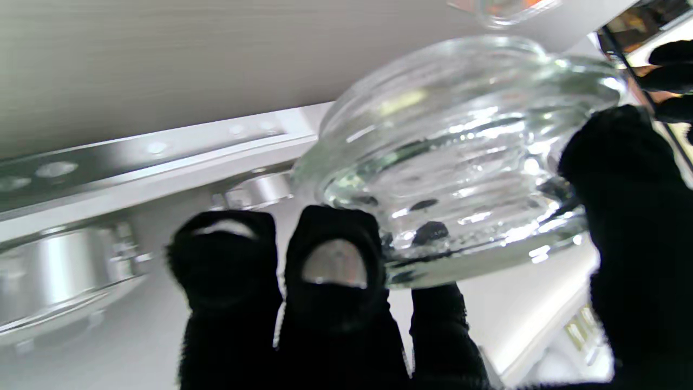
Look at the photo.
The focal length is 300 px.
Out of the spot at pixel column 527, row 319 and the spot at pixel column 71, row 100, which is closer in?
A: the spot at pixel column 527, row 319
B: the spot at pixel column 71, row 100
B
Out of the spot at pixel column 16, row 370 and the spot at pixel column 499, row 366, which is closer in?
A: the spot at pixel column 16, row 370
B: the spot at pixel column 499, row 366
A
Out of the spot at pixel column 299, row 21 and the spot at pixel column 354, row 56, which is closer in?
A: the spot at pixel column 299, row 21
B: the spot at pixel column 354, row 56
A
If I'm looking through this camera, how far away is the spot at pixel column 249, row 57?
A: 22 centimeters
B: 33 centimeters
B
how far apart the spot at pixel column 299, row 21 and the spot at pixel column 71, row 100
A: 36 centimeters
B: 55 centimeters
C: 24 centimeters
C
